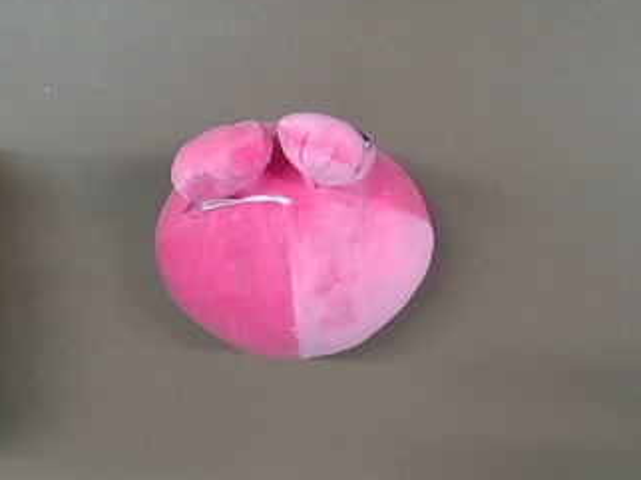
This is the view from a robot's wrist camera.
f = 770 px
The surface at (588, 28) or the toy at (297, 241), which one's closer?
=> the toy at (297, 241)
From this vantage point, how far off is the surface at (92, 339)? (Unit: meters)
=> 0.620 meters
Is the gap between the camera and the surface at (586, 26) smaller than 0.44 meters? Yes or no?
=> no
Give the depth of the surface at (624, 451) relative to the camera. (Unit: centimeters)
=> 61.3 centimeters
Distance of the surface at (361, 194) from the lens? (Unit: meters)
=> 0.475 meters
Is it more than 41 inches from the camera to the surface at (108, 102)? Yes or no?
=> no
